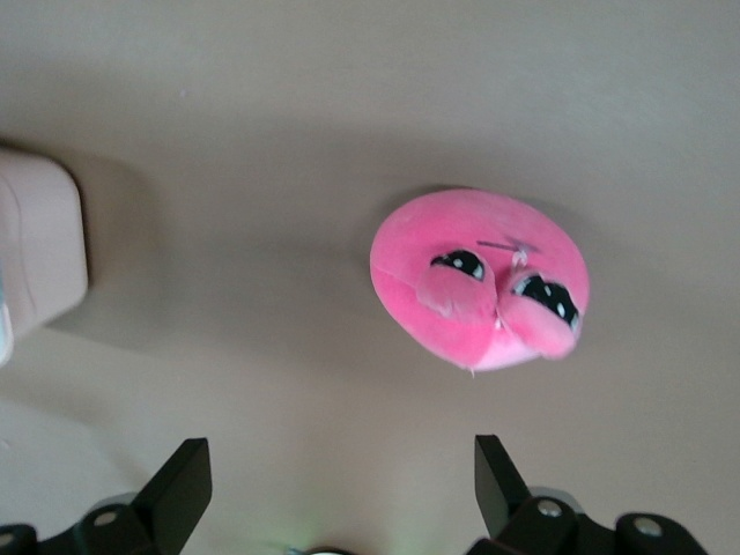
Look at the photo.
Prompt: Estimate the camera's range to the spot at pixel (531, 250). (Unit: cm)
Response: Somewhere near 32.5 centimeters.

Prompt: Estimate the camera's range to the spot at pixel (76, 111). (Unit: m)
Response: I'd say 0.513 meters.

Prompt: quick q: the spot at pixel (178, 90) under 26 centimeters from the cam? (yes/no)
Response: no

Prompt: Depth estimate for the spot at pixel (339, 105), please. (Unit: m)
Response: Its depth is about 0.440 meters.

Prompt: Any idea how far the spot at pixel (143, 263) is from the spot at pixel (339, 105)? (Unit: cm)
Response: Approximately 32.3 centimeters.

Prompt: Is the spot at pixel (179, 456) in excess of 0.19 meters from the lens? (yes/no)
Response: no

